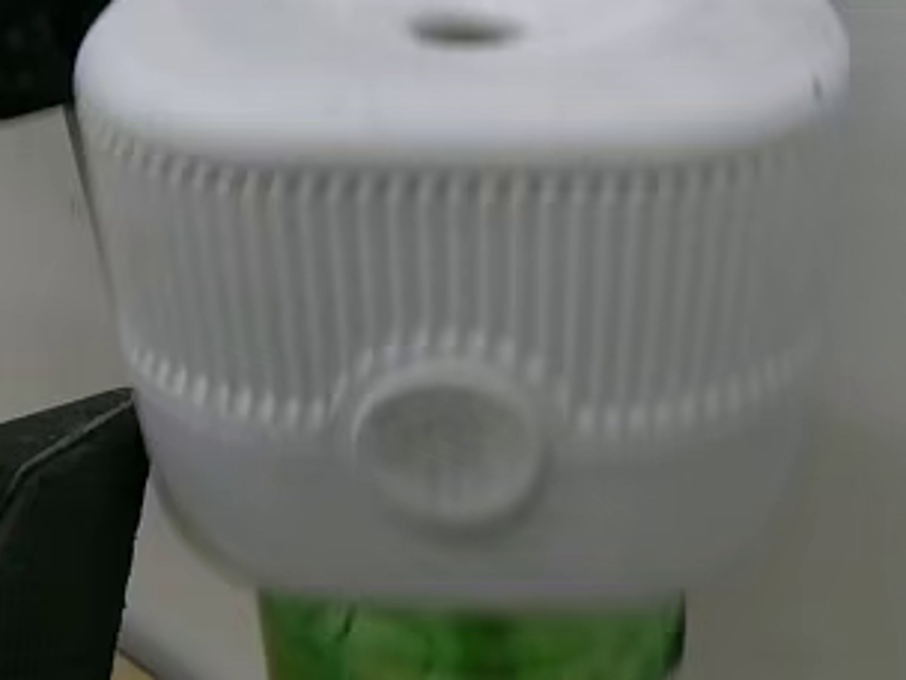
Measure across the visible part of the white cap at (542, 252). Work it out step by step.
Real size ≈ 5.1 cm
Edges: (105, 252), (821, 252)
Size in pixels = 821 - 105 = 716 px
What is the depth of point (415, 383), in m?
0.078
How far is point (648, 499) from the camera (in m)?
0.085
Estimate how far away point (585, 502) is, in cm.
8.4
